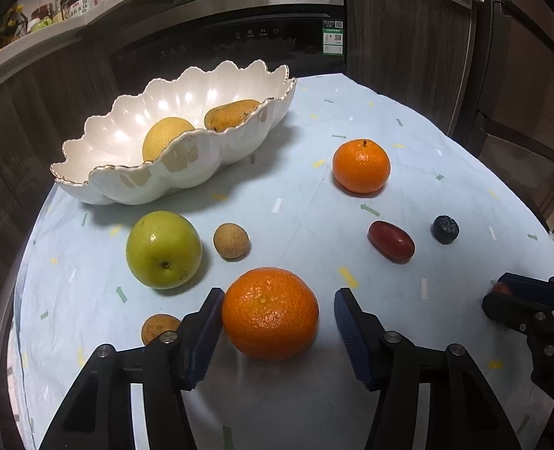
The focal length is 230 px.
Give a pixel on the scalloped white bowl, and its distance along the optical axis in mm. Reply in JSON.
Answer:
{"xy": [230, 153], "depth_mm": 167}

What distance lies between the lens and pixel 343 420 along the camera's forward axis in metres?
0.078

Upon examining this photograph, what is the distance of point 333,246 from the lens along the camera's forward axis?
0.147m

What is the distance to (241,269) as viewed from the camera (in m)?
0.142

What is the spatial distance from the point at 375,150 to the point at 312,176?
5.9 centimetres

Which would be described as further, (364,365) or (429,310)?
(429,310)

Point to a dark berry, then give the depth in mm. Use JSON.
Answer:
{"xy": [445, 229], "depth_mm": 133}

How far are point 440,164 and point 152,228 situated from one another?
25.6 centimetres

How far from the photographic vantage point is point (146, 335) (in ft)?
0.314

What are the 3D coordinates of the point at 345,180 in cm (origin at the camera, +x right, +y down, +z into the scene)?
(5.1, -3.3, 16.7)

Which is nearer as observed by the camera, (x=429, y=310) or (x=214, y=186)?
(x=429, y=310)

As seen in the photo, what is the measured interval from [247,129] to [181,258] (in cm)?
9.7

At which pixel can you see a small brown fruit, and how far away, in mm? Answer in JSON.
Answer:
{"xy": [157, 326], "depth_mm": 99}

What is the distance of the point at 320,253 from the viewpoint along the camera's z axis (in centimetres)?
14.5

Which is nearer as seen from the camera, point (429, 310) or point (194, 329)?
point (194, 329)

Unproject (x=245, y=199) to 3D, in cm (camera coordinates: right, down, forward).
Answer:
(-2.5, -2.0, 18.4)

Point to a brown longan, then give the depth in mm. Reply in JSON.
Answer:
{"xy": [230, 240], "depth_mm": 139}

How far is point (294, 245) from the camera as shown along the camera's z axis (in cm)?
15.1

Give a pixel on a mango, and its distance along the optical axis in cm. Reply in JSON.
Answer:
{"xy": [231, 114], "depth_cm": 20.9}

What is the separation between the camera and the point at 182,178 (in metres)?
0.154

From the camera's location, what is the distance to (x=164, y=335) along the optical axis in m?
0.072

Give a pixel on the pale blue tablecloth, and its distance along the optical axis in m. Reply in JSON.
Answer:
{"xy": [384, 120], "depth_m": 0.253}

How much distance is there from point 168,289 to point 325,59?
519mm
